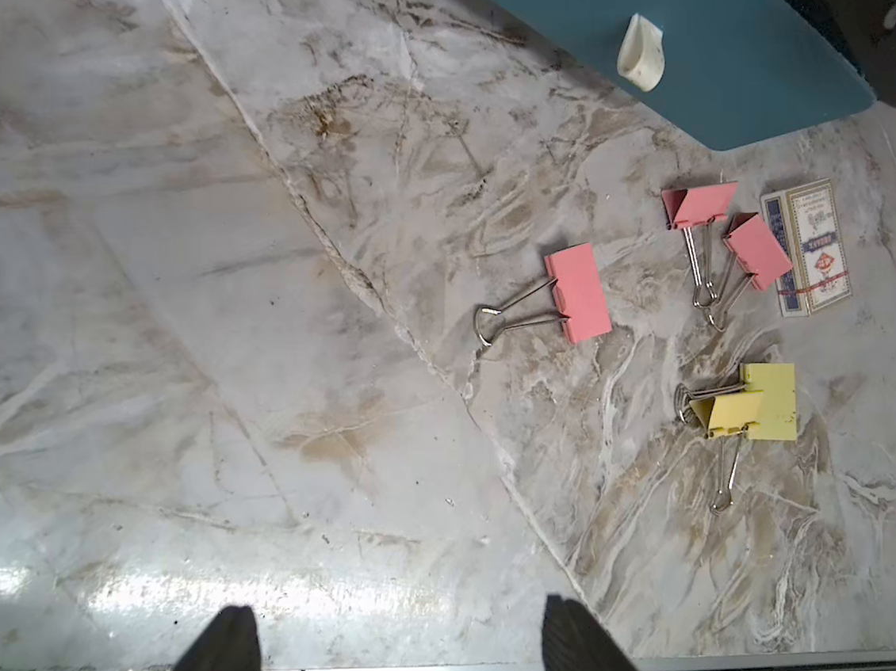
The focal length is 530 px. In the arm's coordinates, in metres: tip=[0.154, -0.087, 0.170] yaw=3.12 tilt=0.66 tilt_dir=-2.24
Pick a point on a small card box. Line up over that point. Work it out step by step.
Small card box: at (804, 245)
Going straight down, the gripper lands at: (250, 463)
Error right in the picture: about 0.386 m
Error up in the picture: about 0.118 m
Picture right, in the arm's axes = (cos(yaw), sin(yaw)) = (cos(3.12), sin(3.12)) = (-1.000, 0.022)
Picture up, in the arm's axes = (-sin(yaw), cos(yaw)) = (-0.022, -1.000)
Move = error right * picture right + error up * picture up = 0.386 * (-1.000, 0.022) + 0.118 * (-0.022, -1.000) = (-0.389, -0.110) m
Target = tip + move = (0.154, -0.087) + (-0.389, -0.110) = (-0.235, -0.197) m
Distance to move = sqrt((-0.389)^2 + (-0.110)^2) = 0.404 m
Lined up before moving (within 0.02 m)? 0.404 >= 0.02, so no
